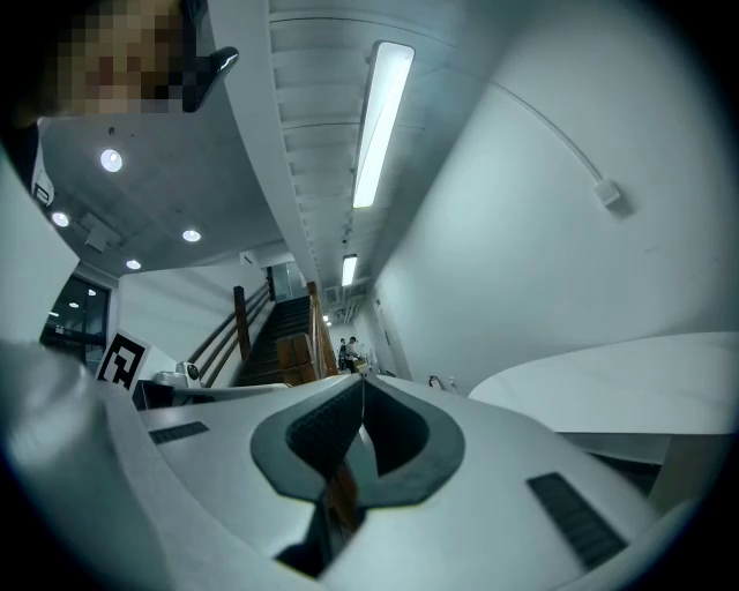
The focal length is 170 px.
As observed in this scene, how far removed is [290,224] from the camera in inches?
62.28

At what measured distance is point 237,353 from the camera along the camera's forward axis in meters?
2.322

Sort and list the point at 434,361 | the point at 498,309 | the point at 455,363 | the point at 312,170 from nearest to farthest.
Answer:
1. the point at 498,309
2. the point at 312,170
3. the point at 455,363
4. the point at 434,361

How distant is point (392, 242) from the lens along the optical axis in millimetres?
2413

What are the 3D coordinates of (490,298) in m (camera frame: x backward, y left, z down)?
(-1.057, -0.837, 0.042)

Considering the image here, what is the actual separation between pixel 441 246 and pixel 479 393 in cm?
116.9

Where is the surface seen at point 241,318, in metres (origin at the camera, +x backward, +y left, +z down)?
(-2.675, 2.235, 0.455)

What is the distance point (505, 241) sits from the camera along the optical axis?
0.842m

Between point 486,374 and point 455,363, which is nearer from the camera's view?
point 486,374

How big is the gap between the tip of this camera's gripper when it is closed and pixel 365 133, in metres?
1.202

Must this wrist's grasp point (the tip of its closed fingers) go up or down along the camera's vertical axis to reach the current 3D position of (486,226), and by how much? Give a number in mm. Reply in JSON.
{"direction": "up", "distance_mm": 467}

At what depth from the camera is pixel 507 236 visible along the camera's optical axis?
81.8cm

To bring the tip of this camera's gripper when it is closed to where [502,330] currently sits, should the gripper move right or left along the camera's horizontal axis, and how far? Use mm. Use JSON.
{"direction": "right", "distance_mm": 916}

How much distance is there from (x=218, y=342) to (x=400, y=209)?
299.8 cm

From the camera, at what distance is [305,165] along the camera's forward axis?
1234mm

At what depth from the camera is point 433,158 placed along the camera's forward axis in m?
1.164

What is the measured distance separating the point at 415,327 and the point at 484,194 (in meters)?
1.864

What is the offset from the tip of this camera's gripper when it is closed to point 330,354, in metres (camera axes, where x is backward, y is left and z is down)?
(-2.662, 0.617, 0.989)

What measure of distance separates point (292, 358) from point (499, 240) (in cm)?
132.8

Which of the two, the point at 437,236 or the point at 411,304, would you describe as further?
the point at 411,304

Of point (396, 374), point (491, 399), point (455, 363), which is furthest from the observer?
point (396, 374)

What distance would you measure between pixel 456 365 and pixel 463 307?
2.212 ft

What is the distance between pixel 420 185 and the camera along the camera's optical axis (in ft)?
4.736

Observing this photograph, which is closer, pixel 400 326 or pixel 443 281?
pixel 443 281

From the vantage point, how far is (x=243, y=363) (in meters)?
2.350

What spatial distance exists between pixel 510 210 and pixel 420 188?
3.049ft

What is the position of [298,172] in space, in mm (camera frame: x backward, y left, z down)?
(-1275, 603, -1036)
